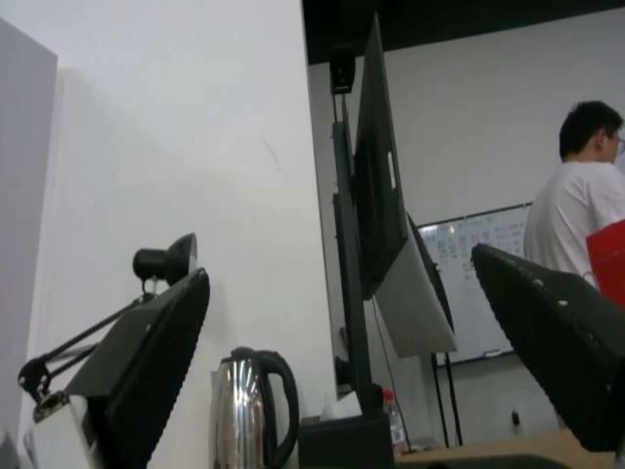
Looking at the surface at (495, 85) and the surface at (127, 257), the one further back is the surface at (495, 85).
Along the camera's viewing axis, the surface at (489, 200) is 305 cm out.
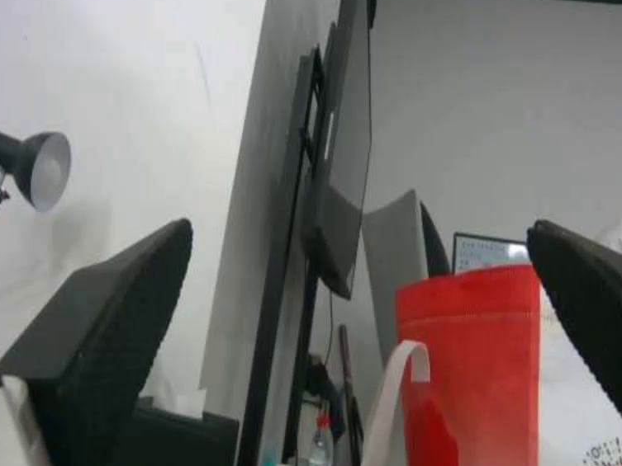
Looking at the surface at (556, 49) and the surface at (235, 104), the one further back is the surface at (556, 49).
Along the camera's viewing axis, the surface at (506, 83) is 309 cm out.
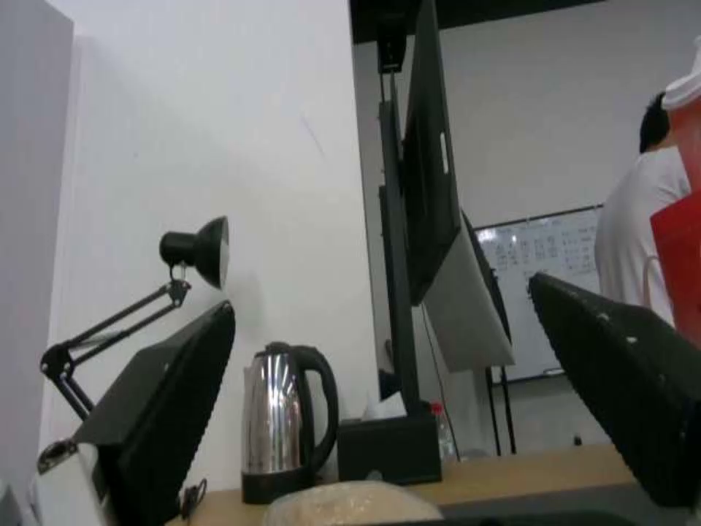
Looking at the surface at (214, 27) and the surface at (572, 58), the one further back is the surface at (572, 58).
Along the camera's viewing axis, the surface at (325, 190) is 97 cm out.
